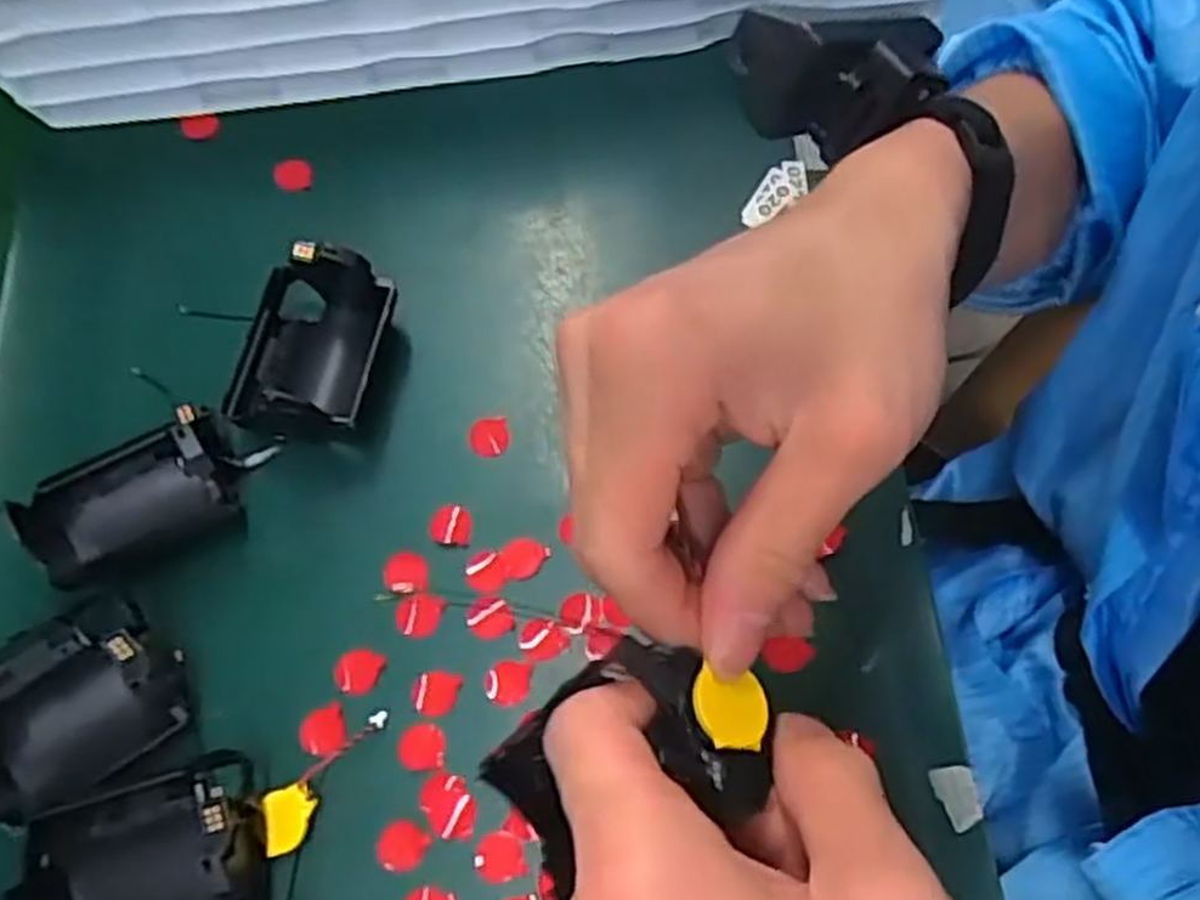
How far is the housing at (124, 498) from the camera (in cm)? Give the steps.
Endpoints: (21, 546), (232, 431)
Physical size ≈ 8.9 cm
Size in the image = √((232 - 21)² + (546 - 431)²) = 240 px
Focal length ≈ 960 px
Distance from the camera = focal length · physical size / size in the image = 960 · 8.9 / 240 = 35.6 cm
